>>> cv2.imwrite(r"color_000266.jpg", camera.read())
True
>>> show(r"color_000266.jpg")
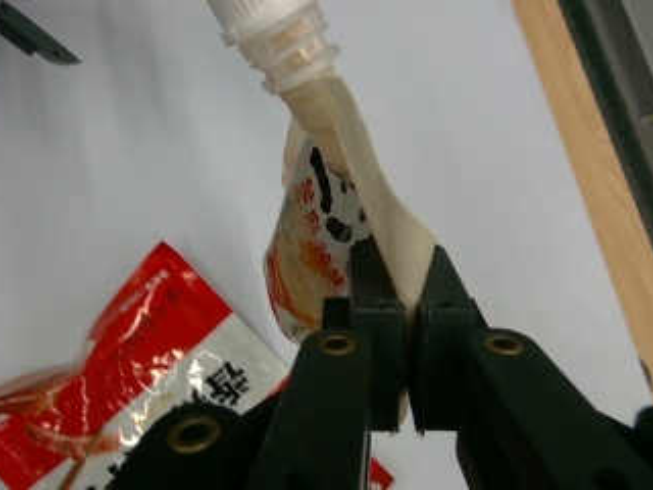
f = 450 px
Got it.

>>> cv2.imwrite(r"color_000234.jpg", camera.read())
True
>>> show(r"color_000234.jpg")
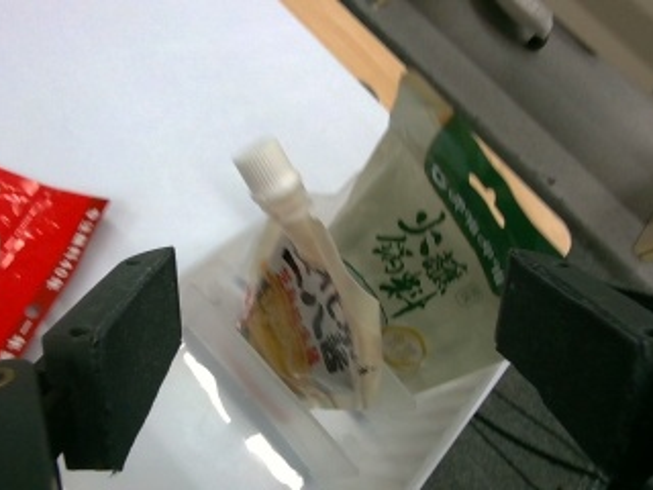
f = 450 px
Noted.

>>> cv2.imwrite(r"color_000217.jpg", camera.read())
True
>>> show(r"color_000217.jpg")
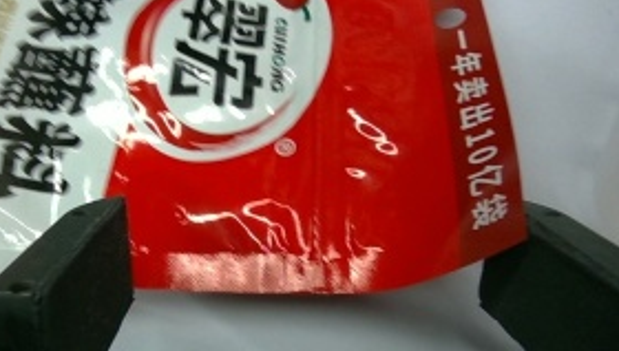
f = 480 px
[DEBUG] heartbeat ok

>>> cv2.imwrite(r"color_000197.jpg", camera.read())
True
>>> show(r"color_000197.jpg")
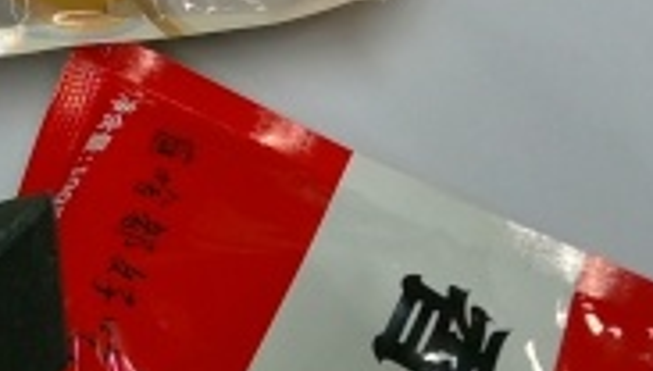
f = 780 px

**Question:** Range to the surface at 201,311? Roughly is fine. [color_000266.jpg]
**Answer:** 301 millimetres

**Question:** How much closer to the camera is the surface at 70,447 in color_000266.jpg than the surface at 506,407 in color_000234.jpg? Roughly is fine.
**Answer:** 810 millimetres

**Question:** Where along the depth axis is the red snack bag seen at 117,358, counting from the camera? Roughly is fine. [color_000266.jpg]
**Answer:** 273 millimetres

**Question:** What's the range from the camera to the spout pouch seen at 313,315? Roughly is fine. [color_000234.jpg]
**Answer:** 193 millimetres

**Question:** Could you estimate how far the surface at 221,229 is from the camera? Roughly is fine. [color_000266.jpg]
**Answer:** 329 millimetres

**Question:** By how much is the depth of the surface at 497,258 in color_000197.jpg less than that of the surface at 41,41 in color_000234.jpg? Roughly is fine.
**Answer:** 150 millimetres

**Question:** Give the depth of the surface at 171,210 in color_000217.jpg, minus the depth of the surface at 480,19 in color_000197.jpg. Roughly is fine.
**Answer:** -88 millimetres

